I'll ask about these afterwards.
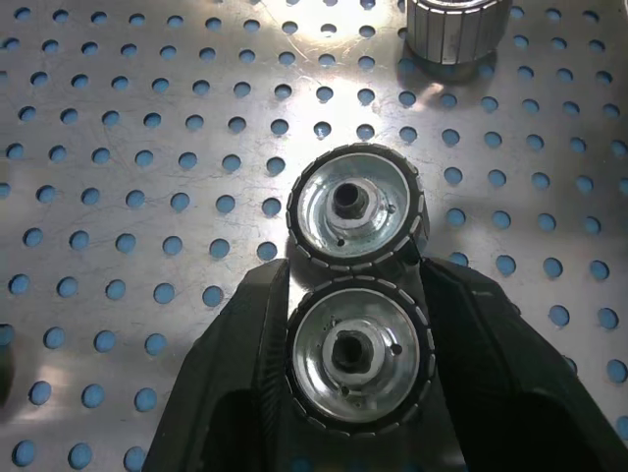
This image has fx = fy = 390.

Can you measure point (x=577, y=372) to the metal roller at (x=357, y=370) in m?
~0.065 m
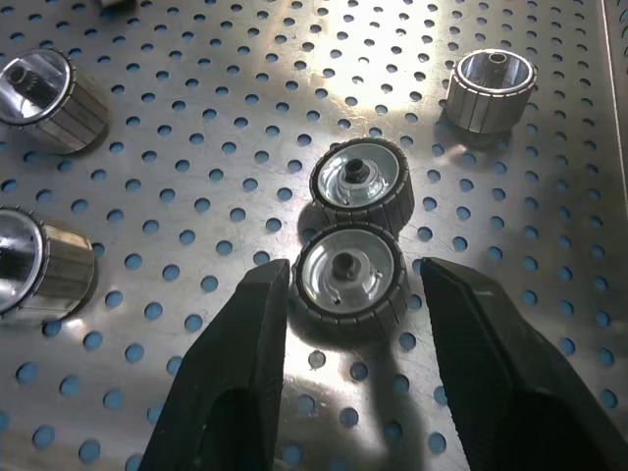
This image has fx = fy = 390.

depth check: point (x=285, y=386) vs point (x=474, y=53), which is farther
That's point (x=474, y=53).
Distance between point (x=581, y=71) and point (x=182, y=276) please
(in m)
Estimated: 0.221 m.
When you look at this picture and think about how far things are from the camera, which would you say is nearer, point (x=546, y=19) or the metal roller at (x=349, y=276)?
The metal roller at (x=349, y=276) is closer to the camera.
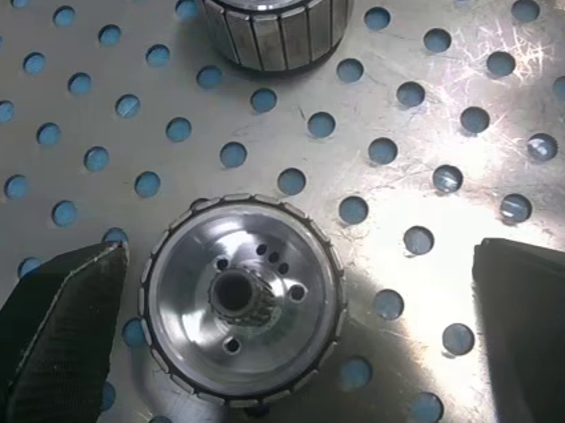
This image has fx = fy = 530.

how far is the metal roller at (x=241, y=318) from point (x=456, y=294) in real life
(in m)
My estimate is 0.046 m.
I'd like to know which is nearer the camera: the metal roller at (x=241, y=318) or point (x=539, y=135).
Should be the metal roller at (x=241, y=318).
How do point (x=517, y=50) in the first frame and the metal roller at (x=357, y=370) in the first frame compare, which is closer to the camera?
It's the metal roller at (x=357, y=370) in the first frame.
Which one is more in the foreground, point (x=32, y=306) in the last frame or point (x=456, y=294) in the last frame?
That would be point (x=32, y=306) in the last frame.
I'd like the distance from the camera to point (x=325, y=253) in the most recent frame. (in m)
The depth is 0.095 m.
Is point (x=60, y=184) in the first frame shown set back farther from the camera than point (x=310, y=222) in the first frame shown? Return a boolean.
true
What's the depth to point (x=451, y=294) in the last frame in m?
0.109 m or so.
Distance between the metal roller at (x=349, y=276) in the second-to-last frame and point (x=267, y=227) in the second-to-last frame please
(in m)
Around 0.046 m.
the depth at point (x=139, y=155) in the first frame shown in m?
I'd say 0.139 m.
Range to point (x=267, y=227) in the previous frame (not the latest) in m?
Roughly 0.151 m from the viewpoint.
